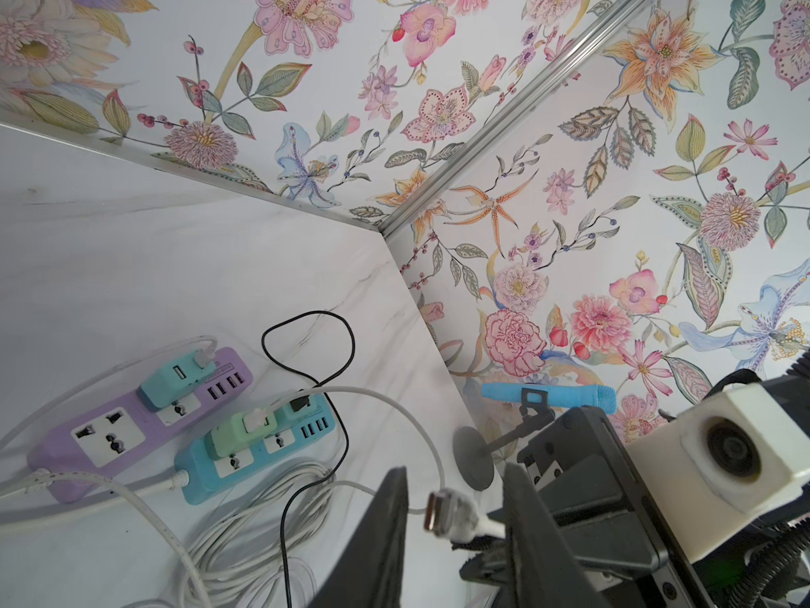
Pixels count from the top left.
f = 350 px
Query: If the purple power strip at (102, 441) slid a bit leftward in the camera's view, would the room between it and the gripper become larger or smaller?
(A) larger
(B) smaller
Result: A
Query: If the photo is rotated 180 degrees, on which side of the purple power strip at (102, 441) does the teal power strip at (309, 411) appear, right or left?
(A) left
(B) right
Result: A
